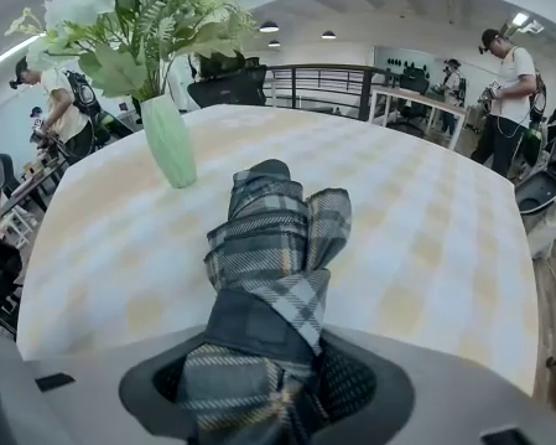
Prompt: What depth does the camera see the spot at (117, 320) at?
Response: 12.4cm.

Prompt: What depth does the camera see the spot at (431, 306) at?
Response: 13.7cm.

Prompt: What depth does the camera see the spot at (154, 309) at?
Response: 13.6cm.

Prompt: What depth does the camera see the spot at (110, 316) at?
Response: 12.6cm.

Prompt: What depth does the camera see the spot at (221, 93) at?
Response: 105.6cm.

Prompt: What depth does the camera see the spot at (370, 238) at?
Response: 20.1cm.

